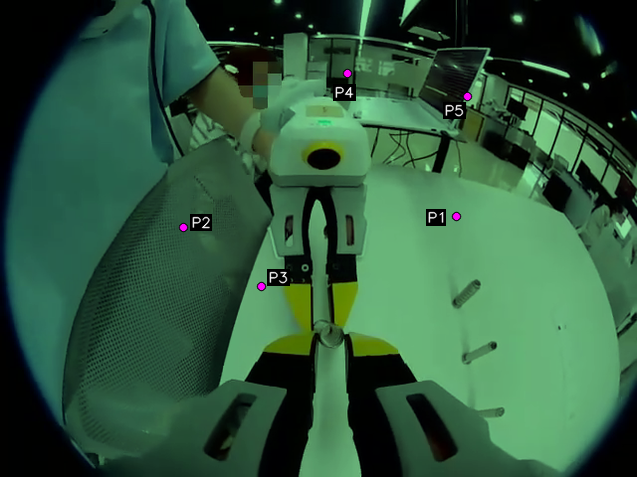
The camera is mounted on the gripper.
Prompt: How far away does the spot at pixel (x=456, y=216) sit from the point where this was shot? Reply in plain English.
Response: Along the camera's viewing axis, the spot at pixel (x=456, y=216) is 39.5 cm out.

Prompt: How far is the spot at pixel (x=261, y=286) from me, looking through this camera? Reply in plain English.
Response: As far as I can tell, the spot at pixel (x=261, y=286) is 27.4 cm from the camera.

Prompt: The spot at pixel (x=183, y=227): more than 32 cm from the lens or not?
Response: No.

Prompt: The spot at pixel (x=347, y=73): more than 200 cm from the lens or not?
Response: Yes.

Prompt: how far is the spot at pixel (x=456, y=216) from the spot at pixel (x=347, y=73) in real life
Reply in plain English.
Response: The 3D distance between the spot at pixel (x=347, y=73) and the spot at pixel (x=456, y=216) comes to 606.1 cm.

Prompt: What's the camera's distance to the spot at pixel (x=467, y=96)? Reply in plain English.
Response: The depth of the spot at pixel (x=467, y=96) is 28.9 cm.

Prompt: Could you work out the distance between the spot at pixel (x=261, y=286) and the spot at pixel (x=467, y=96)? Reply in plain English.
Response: The 3D distance between the spot at pixel (x=261, y=286) and the spot at pixel (x=467, y=96) comes to 53.4 cm.

